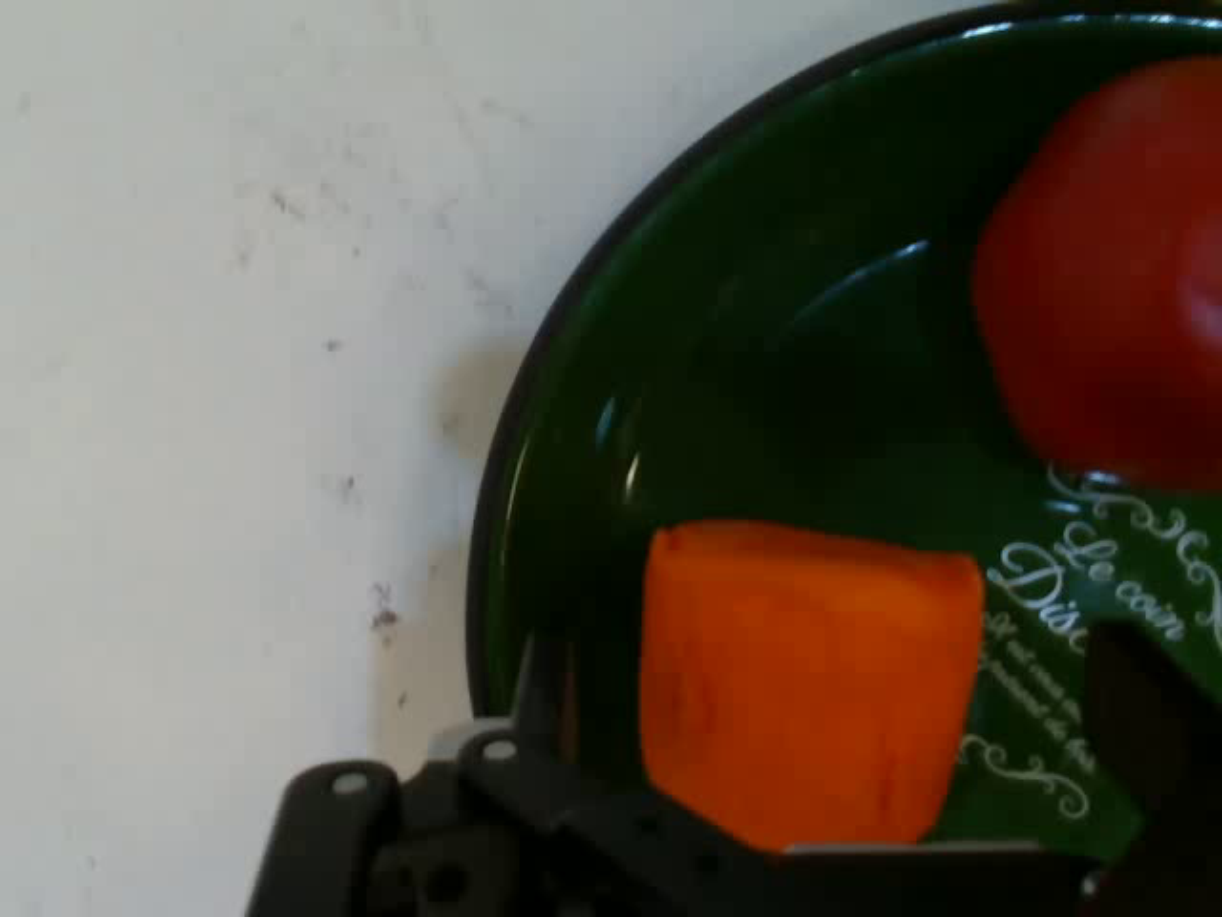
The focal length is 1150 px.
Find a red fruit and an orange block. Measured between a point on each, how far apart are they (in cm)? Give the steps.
Red fruit: at (1108, 285), depth ~ 18.6 cm
Orange block: at (802, 669), depth ~ 18.4 cm
Gap across the image ~ 7.8 cm
Depth gap = 18.6 - 18.4 = 0.2 cm
Distance = sqrt(gap across the image**2 + depth gap**2) = sqrt(7.8**2 + 0.2**2) = 7.8 cm
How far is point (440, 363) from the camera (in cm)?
25.8
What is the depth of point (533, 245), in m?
0.258
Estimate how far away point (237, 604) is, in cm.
26.0
